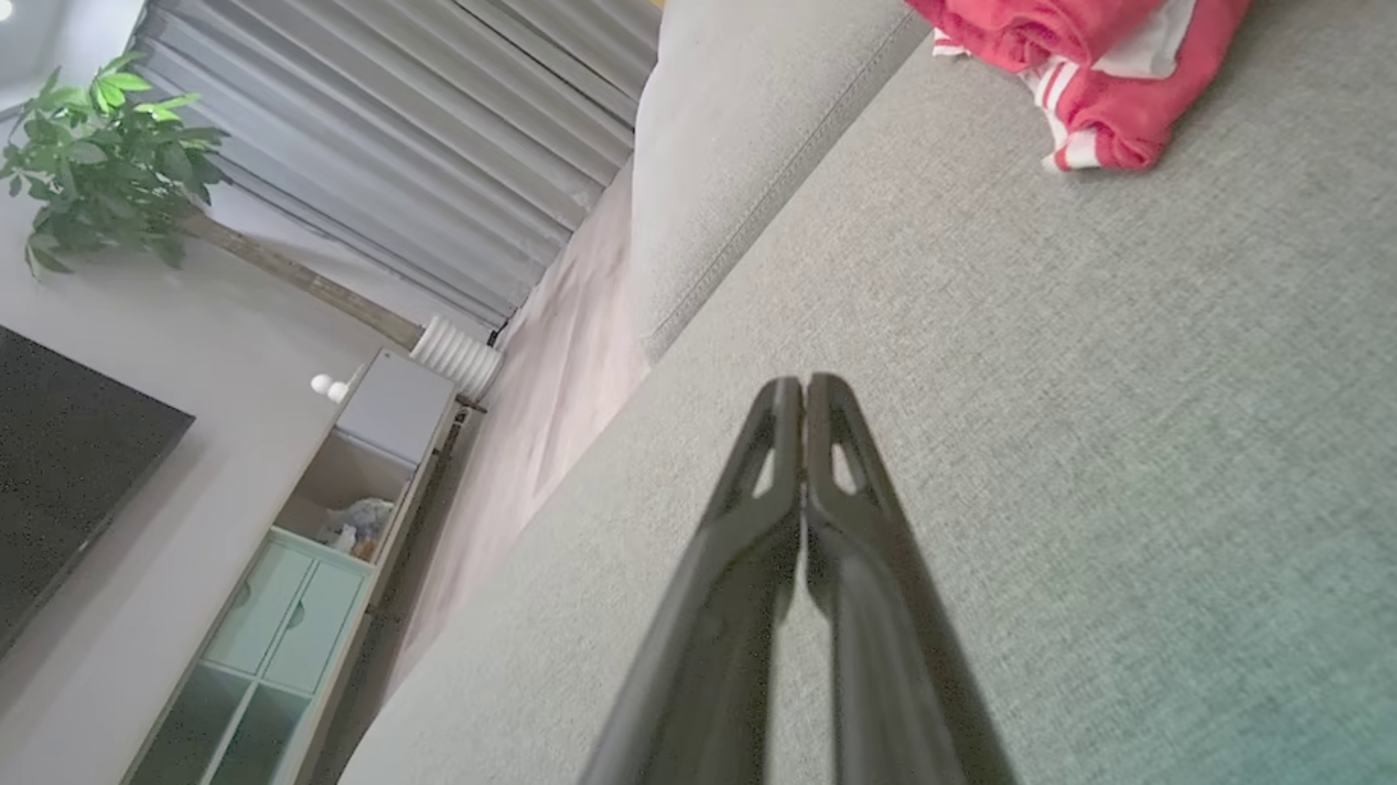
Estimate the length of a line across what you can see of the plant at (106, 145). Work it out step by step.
Real size ≈ 68.9 cm
Edges: (100, 67), (116, 250)
Apparent size = √((116 − 100)² + (250 − 67)²) = 184 px
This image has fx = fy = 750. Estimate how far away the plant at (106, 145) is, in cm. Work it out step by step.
Depth = focal length × real size / apparent size = 750 × 68.9 / 184 = 280.8 cm
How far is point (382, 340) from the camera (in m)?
3.410
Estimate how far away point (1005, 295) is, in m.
0.212
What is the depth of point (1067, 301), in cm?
19.3
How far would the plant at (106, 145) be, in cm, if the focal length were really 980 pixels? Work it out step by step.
Depth = focal length × real size / apparent size = 980 × 68.9 / 184 = 367.0 cm
